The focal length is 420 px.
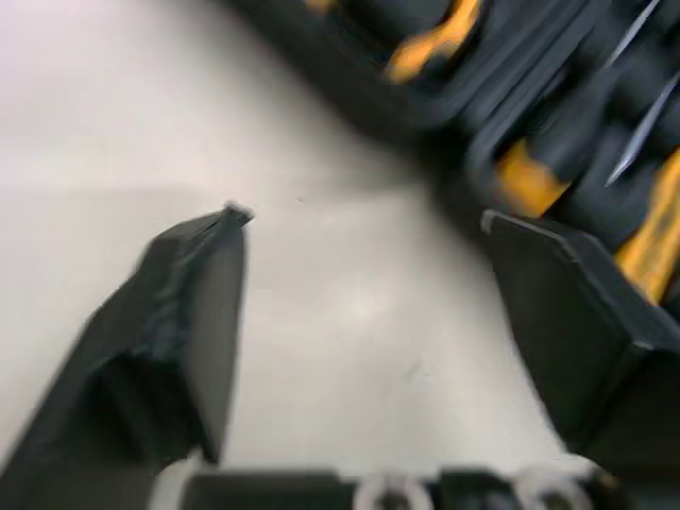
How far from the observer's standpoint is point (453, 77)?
0.467 feet

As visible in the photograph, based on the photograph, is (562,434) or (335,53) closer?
(562,434)

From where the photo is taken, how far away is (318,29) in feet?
0.428

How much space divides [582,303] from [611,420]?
1.8cm

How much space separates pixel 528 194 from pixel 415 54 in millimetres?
59

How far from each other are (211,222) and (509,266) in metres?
0.062

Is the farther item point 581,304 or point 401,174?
point 401,174

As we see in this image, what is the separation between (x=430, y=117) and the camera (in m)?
0.128

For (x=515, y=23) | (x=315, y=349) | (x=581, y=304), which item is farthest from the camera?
(x=515, y=23)

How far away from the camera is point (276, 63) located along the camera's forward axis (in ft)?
0.480

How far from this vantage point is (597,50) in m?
0.171

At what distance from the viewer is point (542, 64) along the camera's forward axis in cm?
15.8

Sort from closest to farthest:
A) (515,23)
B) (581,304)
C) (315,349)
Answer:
1. (581,304)
2. (315,349)
3. (515,23)

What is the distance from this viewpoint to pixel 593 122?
0.151 m

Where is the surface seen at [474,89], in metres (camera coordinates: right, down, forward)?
(0.046, -0.056, 0.141)

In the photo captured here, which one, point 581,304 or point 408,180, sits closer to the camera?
point 581,304

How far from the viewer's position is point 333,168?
138 mm

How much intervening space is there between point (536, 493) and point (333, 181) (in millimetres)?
102

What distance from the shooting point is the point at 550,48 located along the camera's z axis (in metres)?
0.163

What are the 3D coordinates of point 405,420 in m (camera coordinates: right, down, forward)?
(0.018, 0.046, 0.115)

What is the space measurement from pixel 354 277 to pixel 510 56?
101 millimetres

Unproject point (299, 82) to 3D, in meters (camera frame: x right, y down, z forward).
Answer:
(-0.014, -0.060, 0.146)

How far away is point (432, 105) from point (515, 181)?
0.120 feet
